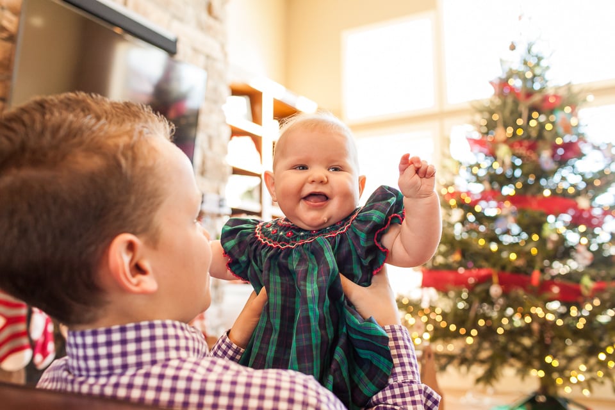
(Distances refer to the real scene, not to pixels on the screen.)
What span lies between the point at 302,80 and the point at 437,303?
3.67 m

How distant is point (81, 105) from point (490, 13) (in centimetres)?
548

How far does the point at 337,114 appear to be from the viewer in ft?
18.9

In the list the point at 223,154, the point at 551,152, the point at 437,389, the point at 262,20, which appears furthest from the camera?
the point at 262,20

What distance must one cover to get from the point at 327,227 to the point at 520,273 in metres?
2.46

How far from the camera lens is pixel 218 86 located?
12.7 feet

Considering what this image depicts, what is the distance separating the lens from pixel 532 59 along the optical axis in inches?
139

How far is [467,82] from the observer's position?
17.2ft

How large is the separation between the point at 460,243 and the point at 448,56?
113 inches

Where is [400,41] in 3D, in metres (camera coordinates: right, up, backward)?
(1.07, 1.88, -5.69)

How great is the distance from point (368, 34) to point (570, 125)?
10.5 feet

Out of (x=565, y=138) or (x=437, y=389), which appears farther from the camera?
(x=565, y=138)

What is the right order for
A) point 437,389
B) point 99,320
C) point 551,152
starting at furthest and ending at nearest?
point 551,152 → point 437,389 → point 99,320

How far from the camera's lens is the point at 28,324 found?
2.31 meters

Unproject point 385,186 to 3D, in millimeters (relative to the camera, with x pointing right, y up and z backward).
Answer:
(178, 43, -1126)

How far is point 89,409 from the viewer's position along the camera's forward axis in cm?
42

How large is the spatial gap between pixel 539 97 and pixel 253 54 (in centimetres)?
334

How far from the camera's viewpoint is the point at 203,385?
509 millimetres

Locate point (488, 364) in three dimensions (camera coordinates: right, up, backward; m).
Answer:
(1.17, -1.03, -3.20)

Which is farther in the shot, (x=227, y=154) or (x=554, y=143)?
(x=227, y=154)

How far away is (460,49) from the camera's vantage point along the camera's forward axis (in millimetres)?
5332

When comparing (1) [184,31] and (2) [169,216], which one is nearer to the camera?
(2) [169,216]

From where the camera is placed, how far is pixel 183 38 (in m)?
3.55
